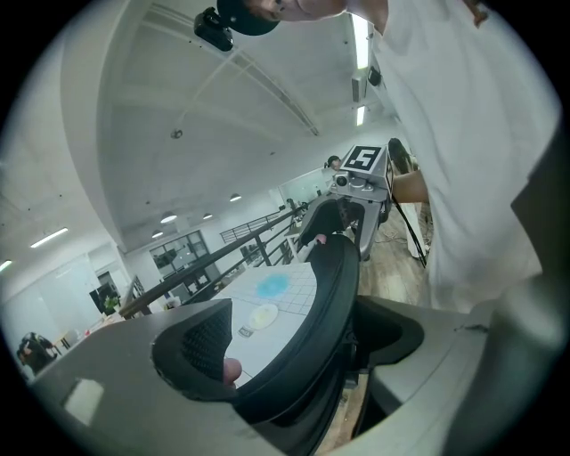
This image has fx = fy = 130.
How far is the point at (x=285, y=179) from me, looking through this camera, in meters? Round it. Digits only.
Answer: 5.16
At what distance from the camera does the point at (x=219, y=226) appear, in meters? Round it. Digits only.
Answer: 6.08
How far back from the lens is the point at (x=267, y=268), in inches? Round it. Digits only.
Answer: 40
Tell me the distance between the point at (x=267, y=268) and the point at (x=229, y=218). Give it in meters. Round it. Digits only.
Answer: 5.60
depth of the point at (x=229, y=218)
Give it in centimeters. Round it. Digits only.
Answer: 595
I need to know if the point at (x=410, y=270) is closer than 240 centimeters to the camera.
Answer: Yes
